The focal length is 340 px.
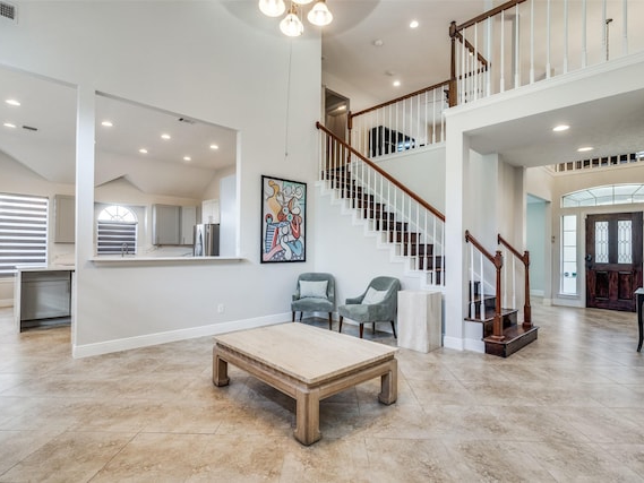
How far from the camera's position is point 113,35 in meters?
3.74

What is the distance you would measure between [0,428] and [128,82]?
3483 mm

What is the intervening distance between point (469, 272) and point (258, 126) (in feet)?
12.1

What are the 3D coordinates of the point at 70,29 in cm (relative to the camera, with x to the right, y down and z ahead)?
(-262, -221, 347)

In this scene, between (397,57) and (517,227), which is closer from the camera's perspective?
(517,227)

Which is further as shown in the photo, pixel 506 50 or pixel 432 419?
pixel 506 50

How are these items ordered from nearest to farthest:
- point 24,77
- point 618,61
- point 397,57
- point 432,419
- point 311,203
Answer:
point 432,419 → point 618,61 → point 24,77 → point 311,203 → point 397,57

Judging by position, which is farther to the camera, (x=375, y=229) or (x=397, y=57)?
(x=397, y=57)

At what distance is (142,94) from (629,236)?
28.7ft

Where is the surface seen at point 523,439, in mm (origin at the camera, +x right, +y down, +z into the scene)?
(1269, 1250, 2125)

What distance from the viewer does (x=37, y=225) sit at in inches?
268

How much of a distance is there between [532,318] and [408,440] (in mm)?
5052

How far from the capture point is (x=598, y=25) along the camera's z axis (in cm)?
593

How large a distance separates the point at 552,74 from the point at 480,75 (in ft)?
12.5

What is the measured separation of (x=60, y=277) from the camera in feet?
16.8

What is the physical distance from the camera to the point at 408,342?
13.2 feet

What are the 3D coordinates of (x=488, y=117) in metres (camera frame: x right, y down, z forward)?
(1.90, -1.43, 3.86)

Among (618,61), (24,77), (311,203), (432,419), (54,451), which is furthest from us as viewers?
(311,203)

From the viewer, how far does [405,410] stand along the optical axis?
250 cm

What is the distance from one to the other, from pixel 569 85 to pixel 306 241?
12.8ft

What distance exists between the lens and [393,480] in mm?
1736

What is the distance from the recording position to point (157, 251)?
851 cm

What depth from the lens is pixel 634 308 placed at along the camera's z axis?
21.5 ft
